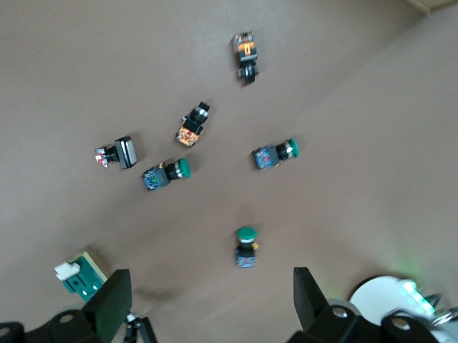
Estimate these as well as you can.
Question: What 3D move, in the hand's own frame, puts the fingertips on the load switch at (79, 276)?
Answer: 10.2 in left / 6.4 in down / 12.4 in forward

